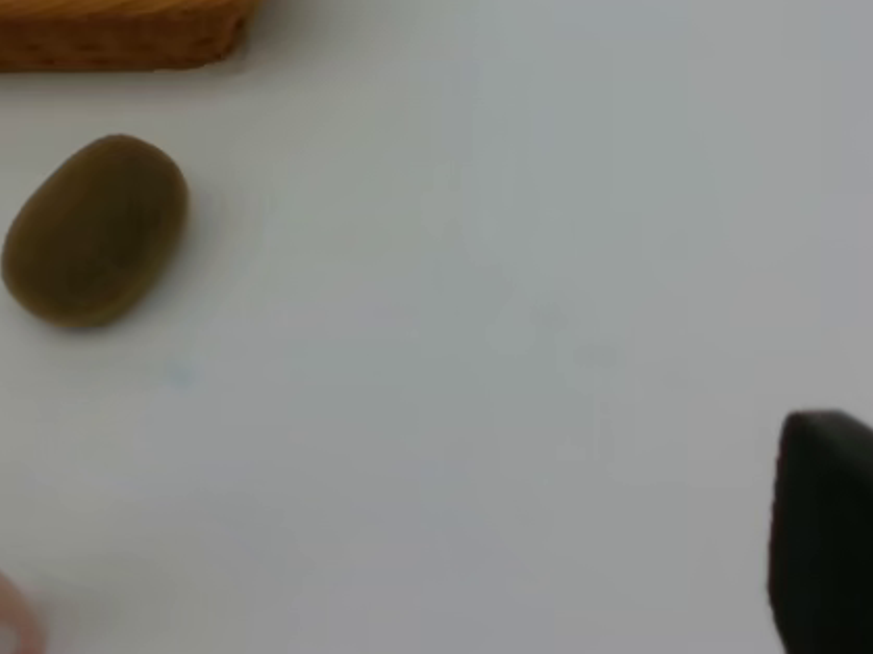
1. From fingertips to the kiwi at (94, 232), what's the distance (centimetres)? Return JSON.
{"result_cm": 34.3}
